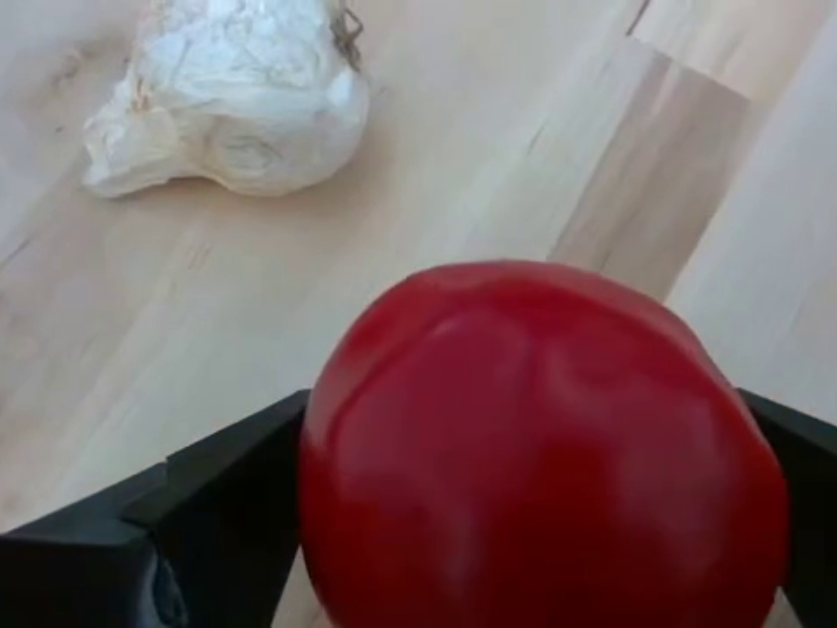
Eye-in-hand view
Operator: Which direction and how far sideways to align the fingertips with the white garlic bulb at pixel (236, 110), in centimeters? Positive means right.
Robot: -5.1
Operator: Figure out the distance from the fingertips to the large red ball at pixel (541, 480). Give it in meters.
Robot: 0.042
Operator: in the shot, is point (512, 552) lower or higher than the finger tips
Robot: lower
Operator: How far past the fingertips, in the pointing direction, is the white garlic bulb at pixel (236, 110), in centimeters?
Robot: 1.0
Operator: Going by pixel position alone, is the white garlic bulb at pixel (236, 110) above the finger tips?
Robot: yes
